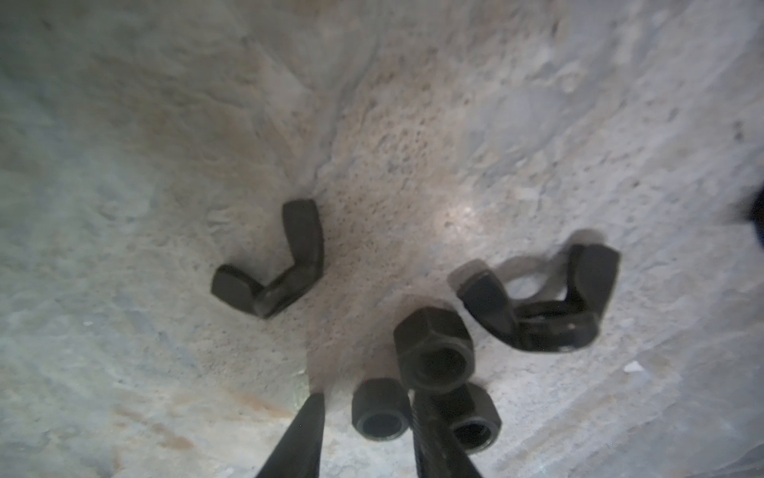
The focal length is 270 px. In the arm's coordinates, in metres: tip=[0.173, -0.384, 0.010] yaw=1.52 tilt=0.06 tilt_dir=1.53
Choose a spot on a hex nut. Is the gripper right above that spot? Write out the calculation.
Hex nut: at (433, 341)
Going straight down, the gripper lands at: (371, 401)
Error right in the picture ≈ 0.016 m
Error up in the picture ≈ 0.036 m
Picture right, in the arm's axes = (cos(yaw), sin(yaw)) = (cos(1.52), sin(1.52)) = (0.051, 0.999)
Picture up, in the arm's axes = (-sin(yaw), cos(yaw)) = (-0.999, 0.051)
Move = error right × picture right + error up × picture up = 0.016 × (0.051, 0.999) + 0.036 × (-0.999, 0.051) = (-0.035, 0.018) m
New position = tip + move = (0.173, -0.384) + (-0.035, 0.018) = (0.138, -0.366) m
Length of the move = √((-0.035)² + 0.018²) = 0.039 m
Lined up (within 0.02 m)? 0.039 ≥ 0.02, so no
